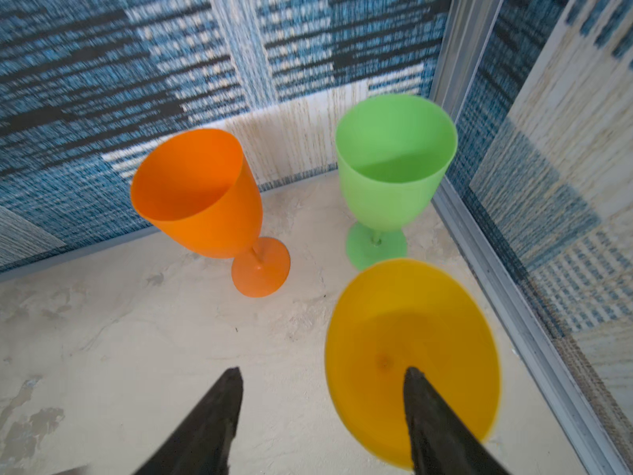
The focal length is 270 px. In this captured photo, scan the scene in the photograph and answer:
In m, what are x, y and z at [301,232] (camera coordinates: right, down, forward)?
(-0.019, -0.006, 0.354)

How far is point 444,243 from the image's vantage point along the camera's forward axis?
323 mm

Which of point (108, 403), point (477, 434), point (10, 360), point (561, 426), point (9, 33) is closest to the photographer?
point (477, 434)

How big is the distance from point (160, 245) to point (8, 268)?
0.249 metres

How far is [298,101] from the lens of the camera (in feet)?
1.044

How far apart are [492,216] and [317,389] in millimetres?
291

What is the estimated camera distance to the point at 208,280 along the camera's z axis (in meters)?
0.340

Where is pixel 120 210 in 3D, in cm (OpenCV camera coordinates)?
(-27.5, -3.6, 38.0)

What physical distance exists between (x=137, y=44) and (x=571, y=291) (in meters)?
0.461

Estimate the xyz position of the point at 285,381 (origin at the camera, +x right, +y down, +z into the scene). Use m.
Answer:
(-0.031, 0.139, 0.277)

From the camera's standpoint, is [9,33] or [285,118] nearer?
[9,33]

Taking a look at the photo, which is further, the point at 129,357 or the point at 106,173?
the point at 106,173

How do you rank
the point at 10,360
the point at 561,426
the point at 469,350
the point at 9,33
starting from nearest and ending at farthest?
1. the point at 469,350
2. the point at 9,33
3. the point at 561,426
4. the point at 10,360

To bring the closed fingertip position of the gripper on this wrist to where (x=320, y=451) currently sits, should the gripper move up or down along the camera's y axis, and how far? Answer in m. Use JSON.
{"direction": "down", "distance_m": 0.135}

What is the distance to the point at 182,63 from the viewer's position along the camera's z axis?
10.20 inches

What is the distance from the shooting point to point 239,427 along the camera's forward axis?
264 millimetres

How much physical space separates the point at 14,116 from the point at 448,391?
0.419 meters

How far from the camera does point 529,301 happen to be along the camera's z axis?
12.46 inches

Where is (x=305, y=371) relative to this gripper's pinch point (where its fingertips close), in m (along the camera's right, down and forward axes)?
(-0.012, 0.080, 0.184)

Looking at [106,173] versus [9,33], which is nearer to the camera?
[9,33]

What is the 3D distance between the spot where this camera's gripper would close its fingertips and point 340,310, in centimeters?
4.9

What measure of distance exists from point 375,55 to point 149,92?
24.3 centimetres

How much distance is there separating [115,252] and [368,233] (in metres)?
0.347

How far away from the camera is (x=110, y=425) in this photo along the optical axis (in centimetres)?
28.0

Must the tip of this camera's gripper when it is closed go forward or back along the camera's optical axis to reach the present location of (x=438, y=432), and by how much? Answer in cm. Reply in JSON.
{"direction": "back", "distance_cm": 2.7}

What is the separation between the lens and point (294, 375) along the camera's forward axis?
27.9cm

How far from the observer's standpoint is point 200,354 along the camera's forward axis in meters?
0.300
